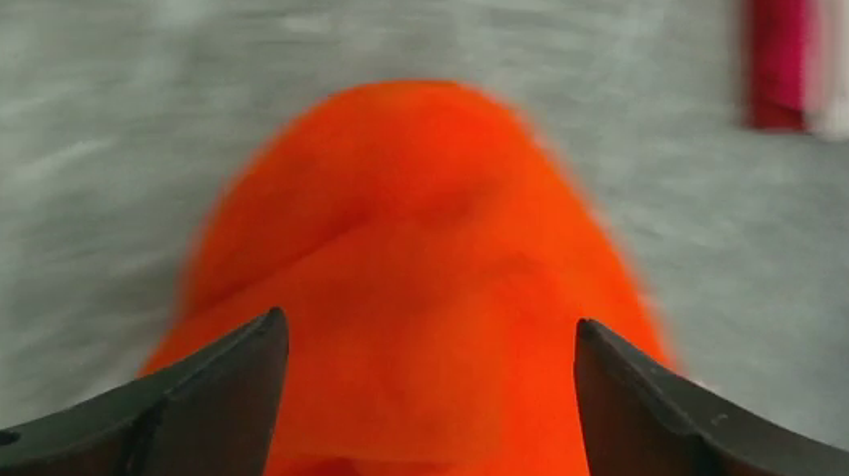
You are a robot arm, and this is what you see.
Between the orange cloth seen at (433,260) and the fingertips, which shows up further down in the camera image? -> The fingertips
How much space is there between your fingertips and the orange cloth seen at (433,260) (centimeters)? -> About 13.0 centimeters
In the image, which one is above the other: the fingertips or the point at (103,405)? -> The fingertips
